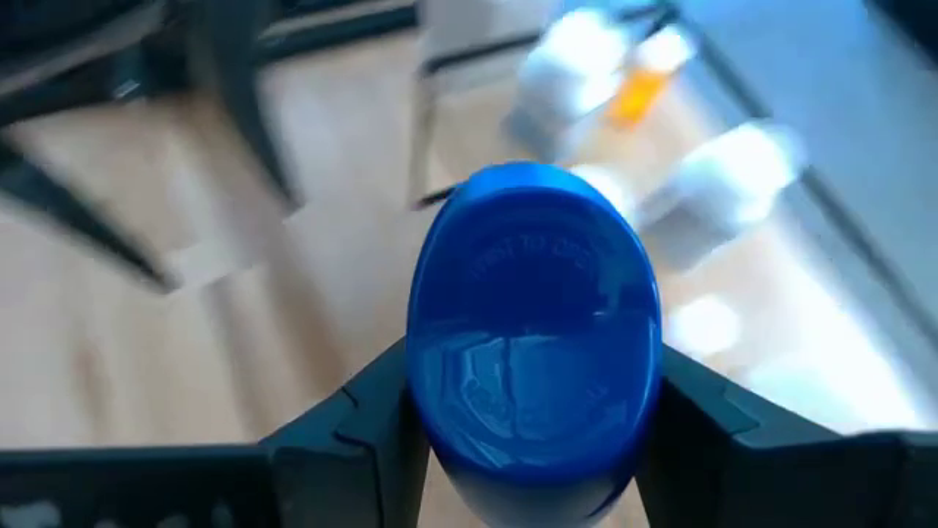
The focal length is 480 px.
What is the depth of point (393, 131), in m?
0.487
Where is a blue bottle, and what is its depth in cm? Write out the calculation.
Location: (535, 308)
Endpoints: (406, 345), (660, 345)
Size in pixels = 660 − 406 = 254 px
Physical size ≈ 4.0 cm
Distance = focal length × physical size ÷ size in pixels = 480 × 4.0 ÷ 254 = 7.6 cm
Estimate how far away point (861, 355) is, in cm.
29.9
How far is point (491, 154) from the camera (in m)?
0.493
